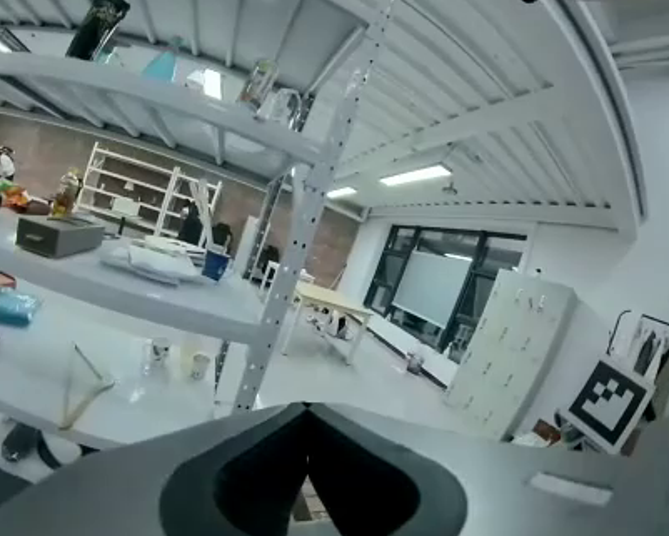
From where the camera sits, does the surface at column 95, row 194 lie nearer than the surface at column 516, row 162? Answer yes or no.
no

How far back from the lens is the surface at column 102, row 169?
The estimated depth of the surface at column 102, row 169 from the camera is 3.73m.

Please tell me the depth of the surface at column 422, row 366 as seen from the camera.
The surface at column 422, row 366 lies at roughly 3.87m from the camera.

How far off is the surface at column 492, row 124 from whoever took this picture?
By my estimate, the surface at column 492, row 124 is 1.81m from the camera.

